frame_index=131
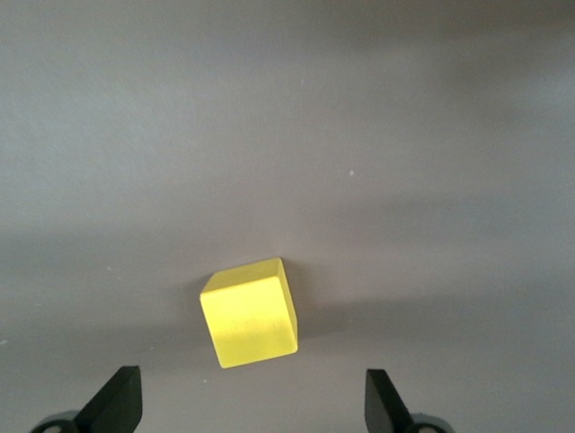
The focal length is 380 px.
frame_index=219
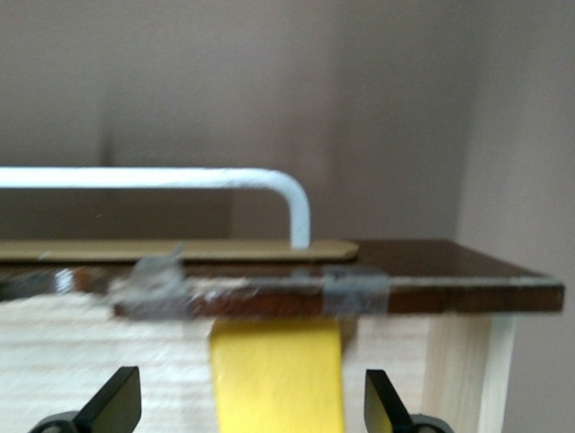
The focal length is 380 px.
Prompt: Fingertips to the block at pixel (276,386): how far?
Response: 2.2 cm.

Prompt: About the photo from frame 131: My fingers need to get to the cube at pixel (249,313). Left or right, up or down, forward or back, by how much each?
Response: Left by 0.8 cm, then up by 0.9 cm, then forward by 6.2 cm.

